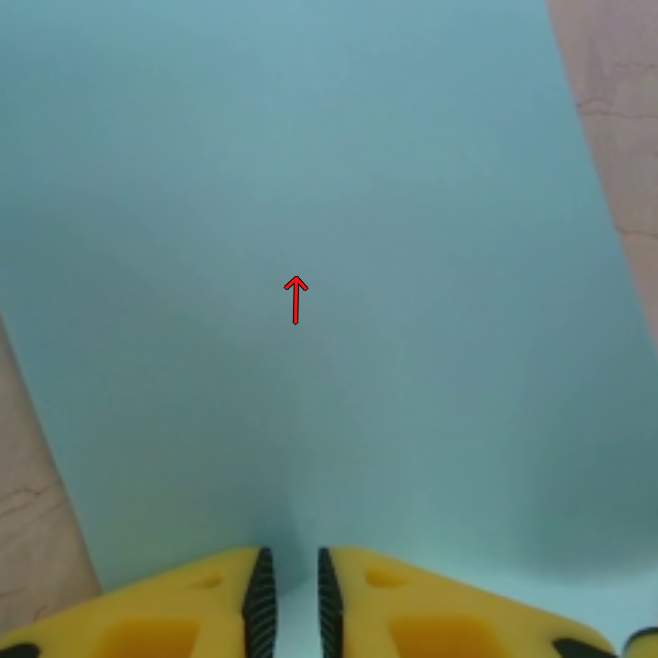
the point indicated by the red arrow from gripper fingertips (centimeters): 4.5
